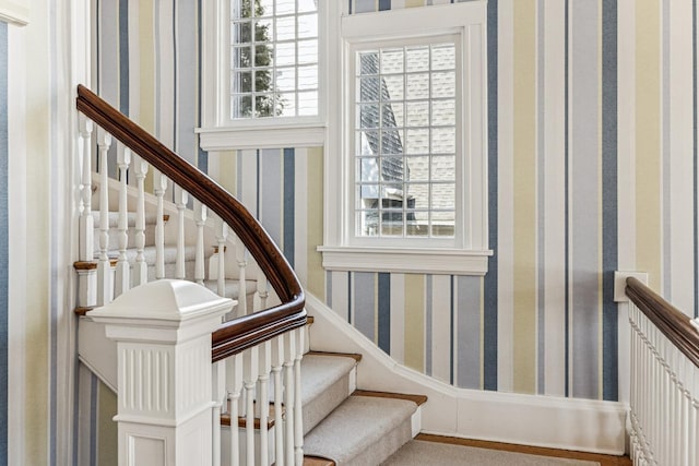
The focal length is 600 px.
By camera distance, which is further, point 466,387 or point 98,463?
point 466,387

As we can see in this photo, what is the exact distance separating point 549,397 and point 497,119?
150 cm

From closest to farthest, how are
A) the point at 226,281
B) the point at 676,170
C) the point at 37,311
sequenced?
the point at 37,311
the point at 676,170
the point at 226,281

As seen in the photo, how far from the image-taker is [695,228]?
2947mm

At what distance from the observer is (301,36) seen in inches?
142

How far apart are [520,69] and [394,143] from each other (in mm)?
789

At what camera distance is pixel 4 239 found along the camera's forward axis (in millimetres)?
2201

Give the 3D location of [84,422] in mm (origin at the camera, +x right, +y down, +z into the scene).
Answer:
(-1147, 823, 2592)

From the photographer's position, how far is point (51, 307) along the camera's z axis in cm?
240

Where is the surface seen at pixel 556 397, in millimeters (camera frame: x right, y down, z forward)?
(1084, 864, 3137)

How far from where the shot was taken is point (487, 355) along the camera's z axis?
3.25m

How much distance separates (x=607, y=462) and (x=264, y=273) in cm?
193

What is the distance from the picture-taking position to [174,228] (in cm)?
375

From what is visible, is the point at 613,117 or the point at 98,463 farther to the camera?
the point at 613,117

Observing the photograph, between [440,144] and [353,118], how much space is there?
1.74 feet

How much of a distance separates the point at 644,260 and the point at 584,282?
0.31 metres

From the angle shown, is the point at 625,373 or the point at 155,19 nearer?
the point at 625,373

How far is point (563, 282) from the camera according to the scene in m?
3.13

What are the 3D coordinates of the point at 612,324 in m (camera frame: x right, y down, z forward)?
(1.34, 0.47, 3.06)

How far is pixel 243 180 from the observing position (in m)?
3.66

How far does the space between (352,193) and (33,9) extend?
1825mm

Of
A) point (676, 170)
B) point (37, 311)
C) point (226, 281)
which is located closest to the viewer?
point (37, 311)

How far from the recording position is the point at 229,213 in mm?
2500
